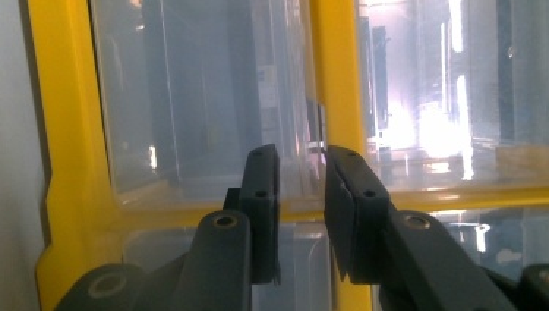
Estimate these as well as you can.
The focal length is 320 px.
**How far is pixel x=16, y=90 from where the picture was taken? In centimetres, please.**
11

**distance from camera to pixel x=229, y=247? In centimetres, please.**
6

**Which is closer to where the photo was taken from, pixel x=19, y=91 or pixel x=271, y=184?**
pixel x=271, y=184

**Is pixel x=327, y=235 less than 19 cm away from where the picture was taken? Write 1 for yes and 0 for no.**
1

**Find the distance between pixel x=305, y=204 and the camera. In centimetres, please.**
9

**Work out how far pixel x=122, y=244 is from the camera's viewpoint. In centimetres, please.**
10

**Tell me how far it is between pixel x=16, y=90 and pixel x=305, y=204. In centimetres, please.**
11

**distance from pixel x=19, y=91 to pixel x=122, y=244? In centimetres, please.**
7

